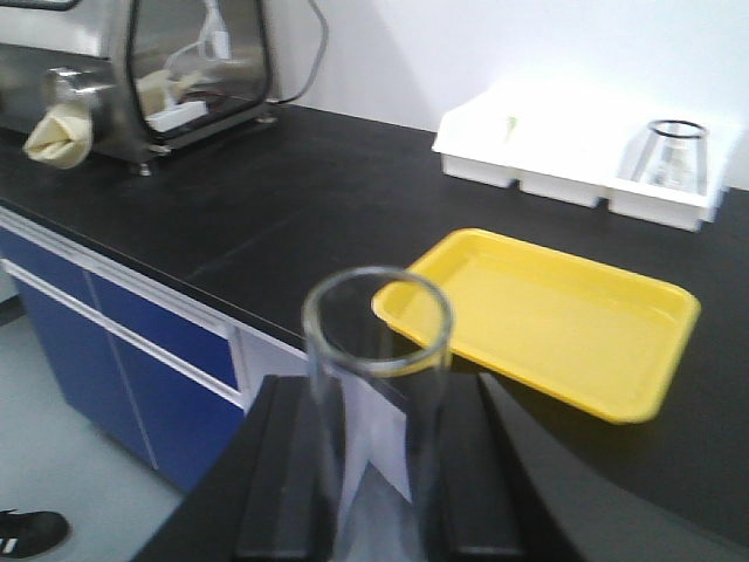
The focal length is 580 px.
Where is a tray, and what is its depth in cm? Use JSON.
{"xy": [591, 333], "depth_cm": 70.3}
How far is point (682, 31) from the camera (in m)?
0.98
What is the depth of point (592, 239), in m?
0.90
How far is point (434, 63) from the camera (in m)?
1.27
